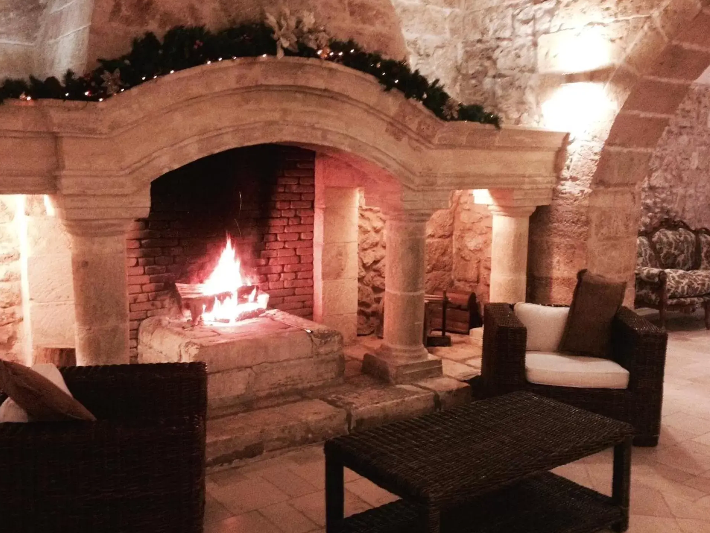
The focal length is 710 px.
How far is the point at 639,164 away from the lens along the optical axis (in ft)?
17.5

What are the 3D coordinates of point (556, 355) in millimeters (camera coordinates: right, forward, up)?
(1198, 4229, -529)

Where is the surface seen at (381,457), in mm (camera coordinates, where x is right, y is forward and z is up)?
(97, 2643, -711)

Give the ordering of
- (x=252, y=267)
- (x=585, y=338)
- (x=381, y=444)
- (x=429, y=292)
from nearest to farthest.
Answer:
(x=381, y=444) → (x=585, y=338) → (x=252, y=267) → (x=429, y=292)

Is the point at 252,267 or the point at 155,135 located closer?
the point at 155,135

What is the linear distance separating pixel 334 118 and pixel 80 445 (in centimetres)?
244

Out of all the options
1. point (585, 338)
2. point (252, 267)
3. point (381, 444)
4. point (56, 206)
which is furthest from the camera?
point (252, 267)

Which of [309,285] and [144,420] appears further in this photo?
[309,285]

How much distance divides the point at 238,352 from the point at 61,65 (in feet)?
5.99

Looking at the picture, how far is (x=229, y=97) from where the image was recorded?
12.0 ft

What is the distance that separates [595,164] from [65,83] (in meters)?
3.58

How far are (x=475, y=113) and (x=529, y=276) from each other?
159 cm

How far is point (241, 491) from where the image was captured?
3.40m

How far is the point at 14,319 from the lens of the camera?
435 cm

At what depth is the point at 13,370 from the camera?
2303 mm

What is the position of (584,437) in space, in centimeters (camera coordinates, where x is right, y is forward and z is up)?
(94, 292, -70)

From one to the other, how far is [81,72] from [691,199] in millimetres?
7117

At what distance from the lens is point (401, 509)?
3027mm

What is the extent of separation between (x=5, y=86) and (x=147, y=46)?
69cm

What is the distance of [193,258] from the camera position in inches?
189

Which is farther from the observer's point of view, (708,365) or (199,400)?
(708,365)

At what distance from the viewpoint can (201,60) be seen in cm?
349

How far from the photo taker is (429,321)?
18.5 ft
